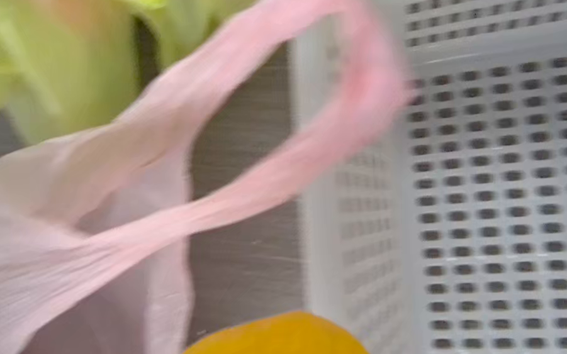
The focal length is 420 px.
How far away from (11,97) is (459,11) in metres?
0.233

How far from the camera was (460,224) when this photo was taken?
0.241m

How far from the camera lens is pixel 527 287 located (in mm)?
235

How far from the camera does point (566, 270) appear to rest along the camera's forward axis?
0.227m

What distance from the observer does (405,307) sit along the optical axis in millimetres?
242

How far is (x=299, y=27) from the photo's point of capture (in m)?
0.164

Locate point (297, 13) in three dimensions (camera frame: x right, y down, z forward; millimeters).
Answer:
(5, -57, 156)

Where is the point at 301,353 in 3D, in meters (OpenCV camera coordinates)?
(0.003, 0.030, 0.078)

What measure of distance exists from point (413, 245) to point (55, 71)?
0.208 meters

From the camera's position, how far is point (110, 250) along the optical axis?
0.164 metres

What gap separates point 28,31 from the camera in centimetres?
18.2

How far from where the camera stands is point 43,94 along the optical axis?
202mm

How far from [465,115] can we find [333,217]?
0.125m

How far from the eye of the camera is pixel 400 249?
0.247 metres

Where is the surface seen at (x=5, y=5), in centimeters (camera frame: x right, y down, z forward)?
(-11.3, -6.5, 17.1)

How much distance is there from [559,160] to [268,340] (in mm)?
219
